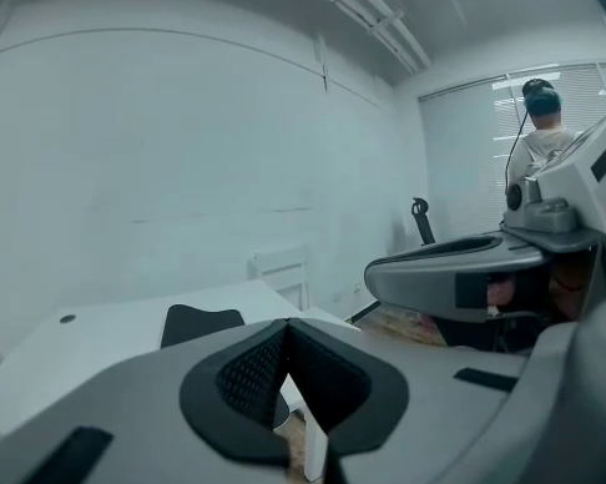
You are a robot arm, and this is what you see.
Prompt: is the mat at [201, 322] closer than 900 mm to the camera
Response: Yes

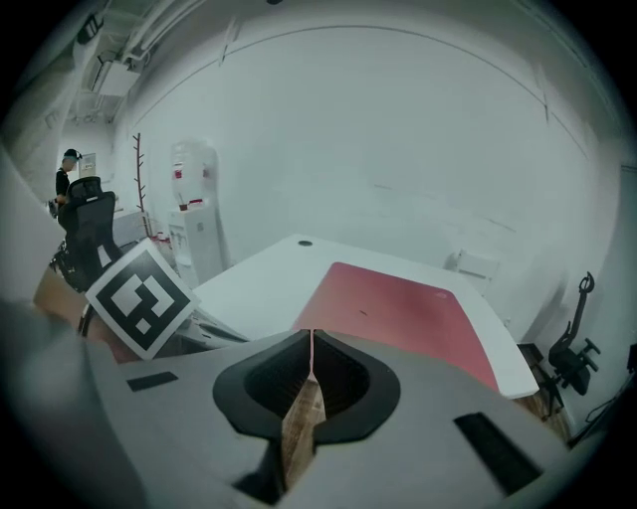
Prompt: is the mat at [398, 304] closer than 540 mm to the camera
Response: Yes

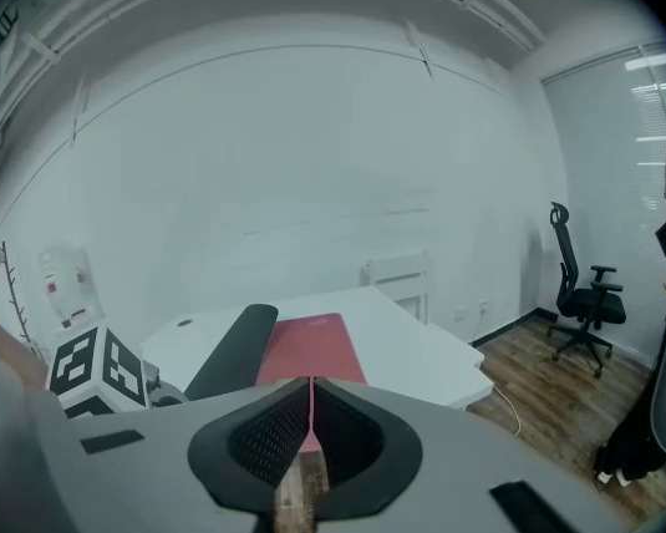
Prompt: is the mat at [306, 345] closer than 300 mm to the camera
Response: No

